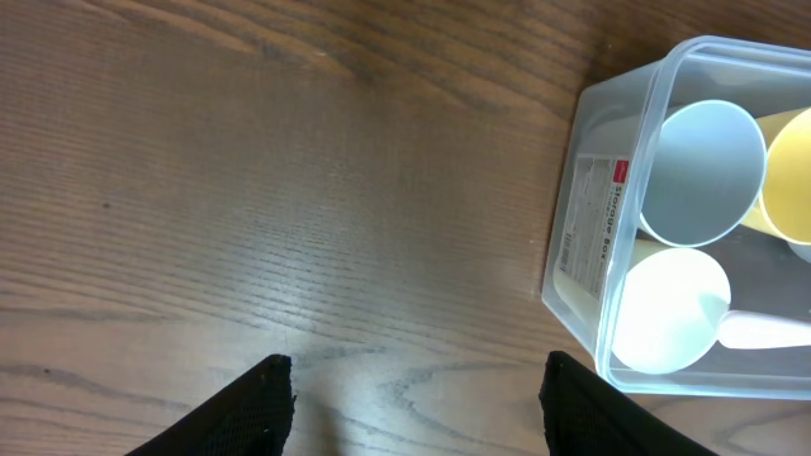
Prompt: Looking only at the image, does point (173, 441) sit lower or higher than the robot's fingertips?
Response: In the image, point (173, 441) appears lower than the robot's fingertips.

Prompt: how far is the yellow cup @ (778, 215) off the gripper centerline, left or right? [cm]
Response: 20.8 cm to the right, more or less.

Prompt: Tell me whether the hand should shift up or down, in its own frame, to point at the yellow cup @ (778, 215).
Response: Move the gripper down.

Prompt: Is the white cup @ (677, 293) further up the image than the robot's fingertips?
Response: Yes.

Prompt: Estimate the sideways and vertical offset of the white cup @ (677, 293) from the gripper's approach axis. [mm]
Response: Move 149 mm to the right and 59 mm down.

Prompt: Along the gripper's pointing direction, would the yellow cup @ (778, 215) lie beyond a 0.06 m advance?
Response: yes

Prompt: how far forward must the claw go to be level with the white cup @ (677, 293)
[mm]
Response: It's 117 mm.

